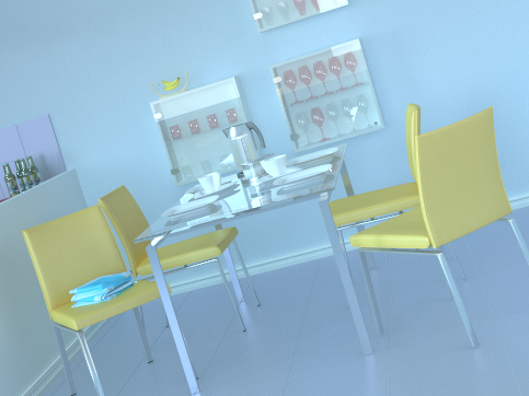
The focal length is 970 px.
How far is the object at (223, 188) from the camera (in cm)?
401.2
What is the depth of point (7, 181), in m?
5.100
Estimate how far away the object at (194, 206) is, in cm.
374.5
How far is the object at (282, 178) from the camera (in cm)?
388.7
